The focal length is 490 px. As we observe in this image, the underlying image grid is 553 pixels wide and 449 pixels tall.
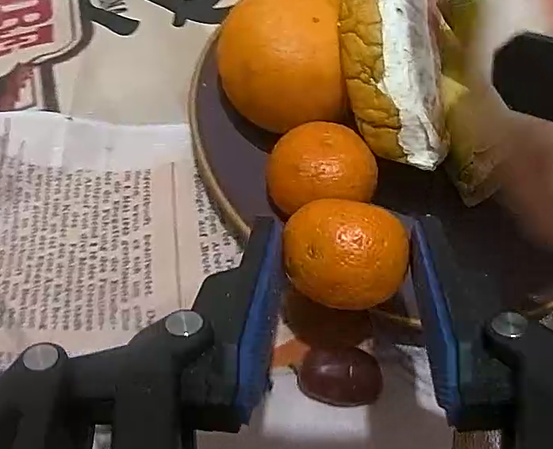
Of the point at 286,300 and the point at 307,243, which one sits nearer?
the point at 307,243

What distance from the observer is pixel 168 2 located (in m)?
0.230

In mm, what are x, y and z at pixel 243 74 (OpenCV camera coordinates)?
(-12, -53, 167)

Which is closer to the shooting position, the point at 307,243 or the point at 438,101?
the point at 307,243

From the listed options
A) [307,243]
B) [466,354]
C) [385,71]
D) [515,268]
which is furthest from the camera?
[515,268]

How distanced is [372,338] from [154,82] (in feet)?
0.448

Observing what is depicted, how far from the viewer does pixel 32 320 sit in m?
0.145

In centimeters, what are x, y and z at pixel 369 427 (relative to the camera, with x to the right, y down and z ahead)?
(2.7, 6.7, 14.6)

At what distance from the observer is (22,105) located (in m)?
0.180

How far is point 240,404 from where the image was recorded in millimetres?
77

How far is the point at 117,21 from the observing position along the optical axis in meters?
0.212

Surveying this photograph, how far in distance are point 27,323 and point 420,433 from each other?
0.130m

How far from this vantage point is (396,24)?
148 millimetres

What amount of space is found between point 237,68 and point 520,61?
0.104 m

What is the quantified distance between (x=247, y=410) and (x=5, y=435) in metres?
0.040

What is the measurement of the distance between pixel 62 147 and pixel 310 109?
98 mm

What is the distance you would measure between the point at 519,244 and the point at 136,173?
15.1cm

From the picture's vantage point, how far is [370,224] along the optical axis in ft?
0.397

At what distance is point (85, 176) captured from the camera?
0.584 ft

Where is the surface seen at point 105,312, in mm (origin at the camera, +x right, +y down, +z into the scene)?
(-56, 31, 152)

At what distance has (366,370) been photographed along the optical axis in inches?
5.83

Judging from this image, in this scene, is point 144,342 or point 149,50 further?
point 149,50

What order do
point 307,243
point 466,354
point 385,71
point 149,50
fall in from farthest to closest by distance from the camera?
point 149,50 → point 385,71 → point 307,243 → point 466,354
